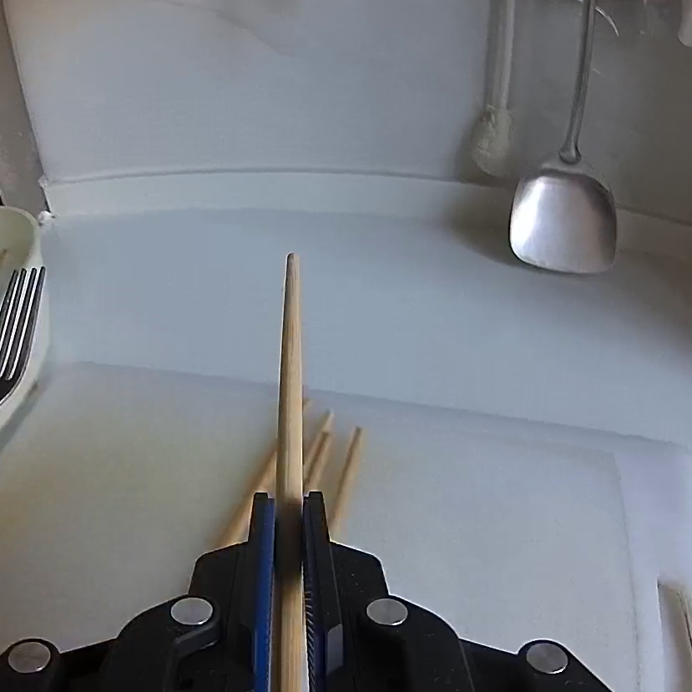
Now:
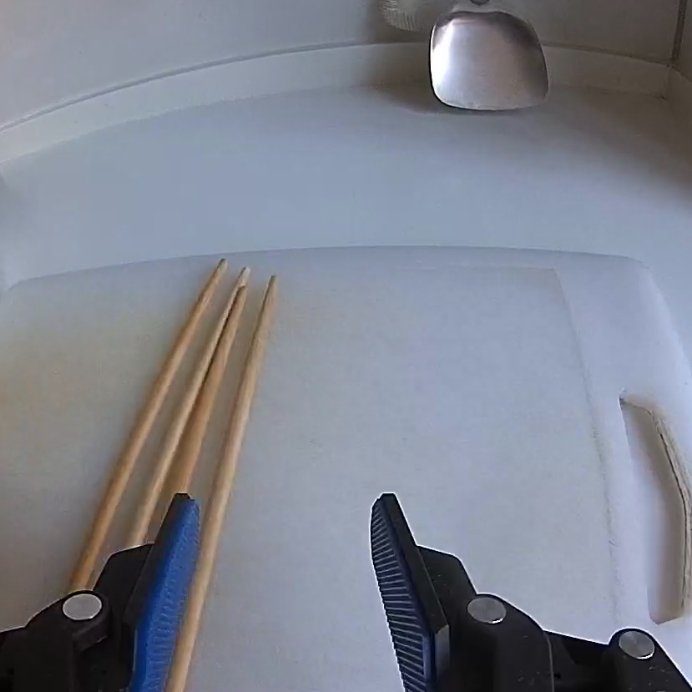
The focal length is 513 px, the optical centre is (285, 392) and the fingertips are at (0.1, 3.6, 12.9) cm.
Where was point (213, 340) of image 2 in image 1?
[296, 480]
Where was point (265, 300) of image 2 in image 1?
[350, 452]
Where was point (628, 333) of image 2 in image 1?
[669, 516]
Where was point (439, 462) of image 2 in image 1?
[497, 627]
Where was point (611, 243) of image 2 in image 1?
[661, 426]
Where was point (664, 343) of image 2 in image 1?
out of view
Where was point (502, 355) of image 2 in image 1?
[561, 532]
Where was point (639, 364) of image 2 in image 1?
[675, 547]
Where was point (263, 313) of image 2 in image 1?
[348, 465]
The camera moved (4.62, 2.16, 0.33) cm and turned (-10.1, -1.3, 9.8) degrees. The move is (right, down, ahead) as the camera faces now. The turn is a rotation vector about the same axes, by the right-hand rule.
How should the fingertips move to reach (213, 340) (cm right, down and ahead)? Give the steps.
Same point in image 1: (296, 480)
Lens distortion: small
With the camera's turn undone = (296, 480) rotated by (10.1, 1.3, -9.8) degrees = (314, 385)
Shift in x = 314 - 213 = 101 px
Pixels from centre = 314 - 285 = 29 px
Depth = (focal length · move right - pixels from centre · move ahead) / shift = (513 · 4.62 - 29 · 0.33) / 101 = (2370.06 - 9.57) / 101 = 2360.49 / 101 = 23.4 cm
Right of the camera = (x - centre x) · depth / focal length = (213 - 285) · 23.4 / 513 = -3.3 cm
Down from the camera = (y - centre y) · depth / focal length = (340 - 392) · 23.4 / 513 = -2.4 cm
Offset = (right, down, depth) - fingertips = (-3.3, -2.4, 23.4) - (0.1, 3.6, 12.9) = (-3.4, -6.0, 10.5) cm
Between the fingers? no
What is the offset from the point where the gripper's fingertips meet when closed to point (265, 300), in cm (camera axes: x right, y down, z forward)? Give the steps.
Same point in image 1: (350, 452)
Lens distortion: small
With the camera's turn undone = (350, 452) rotated by (10.1, 1.3, -9.8) degrees = (363, 349)
Shift in x = 363 - 265 = 98 px
Pixels from centre = 363 - 285 = 78 px
Depth = (focal length · move right - pixels from centre · move ahead) / shift = (513 · 4.62 - 78 · 0.33) / 98 = (2370.06 - 25.74) / 98 = 2344.32 / 98 = 23.9 cm
Right of the camera = (x - centre x) · depth / focal length = (265 - 285) · 23.9 / 513 = -0.9 cm
Down from the camera = (y - centre y) · depth / focal length = (300 - 392) · 23.9 / 513 = -4.3 cm
Offset = (right, down, depth) - fingertips = (-0.9, -4.3, 23.9) - (0.1, 3.6, 12.9) = (-1.0, -7.9, 11.0) cm
Between the fingers? no
